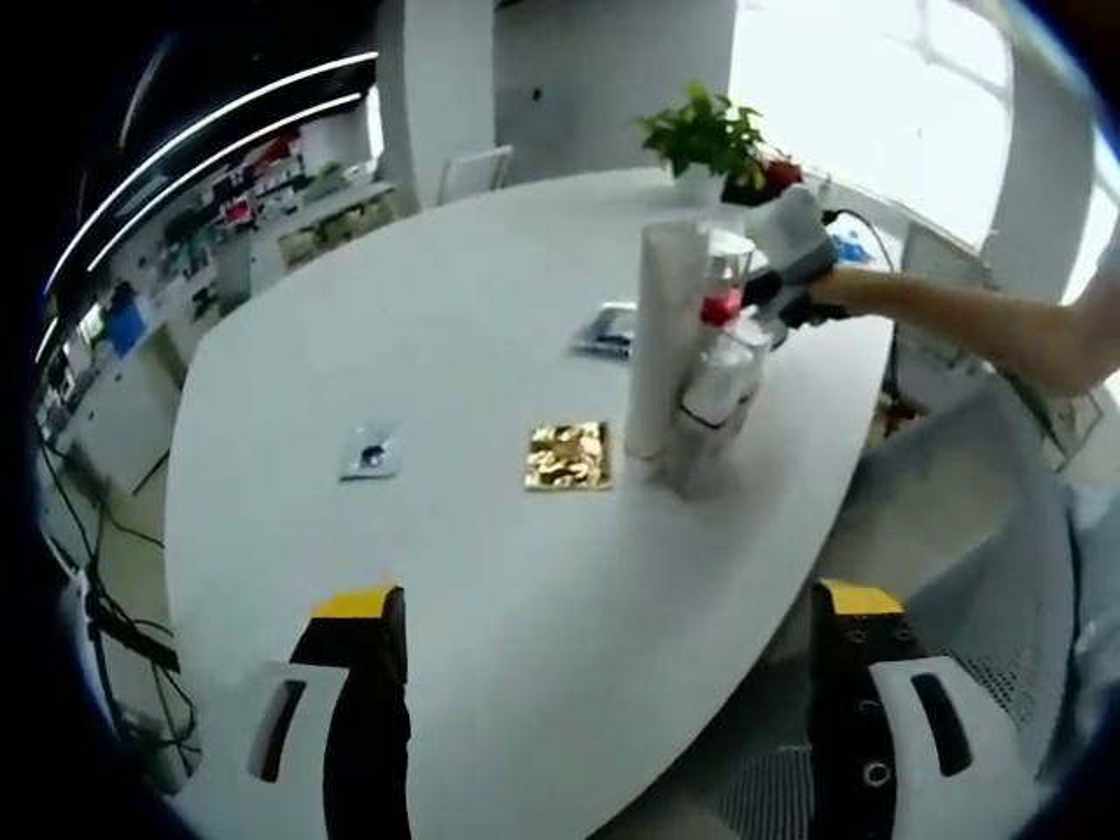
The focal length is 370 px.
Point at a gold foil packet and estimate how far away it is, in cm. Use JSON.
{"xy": [569, 455], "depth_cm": 28.6}
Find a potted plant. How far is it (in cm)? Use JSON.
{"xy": [706, 139], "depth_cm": 69.1}
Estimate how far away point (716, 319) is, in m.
0.202
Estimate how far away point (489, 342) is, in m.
0.388
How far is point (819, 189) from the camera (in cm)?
111.6
